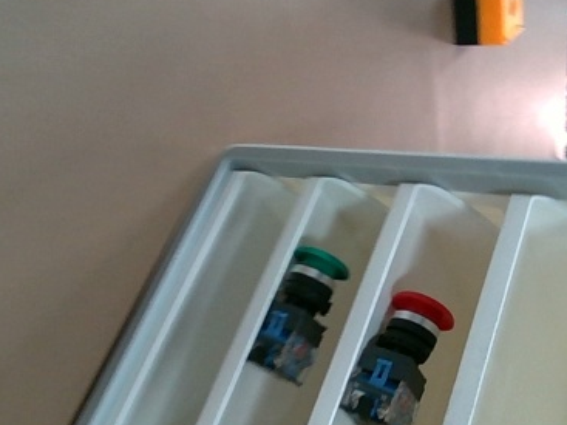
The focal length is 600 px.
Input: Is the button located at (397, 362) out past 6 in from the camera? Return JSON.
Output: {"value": true}
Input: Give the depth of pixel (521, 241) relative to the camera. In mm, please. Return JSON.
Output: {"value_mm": 303}
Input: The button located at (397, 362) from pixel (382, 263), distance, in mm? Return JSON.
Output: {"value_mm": 54}
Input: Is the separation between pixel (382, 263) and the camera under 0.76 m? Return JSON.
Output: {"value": true}
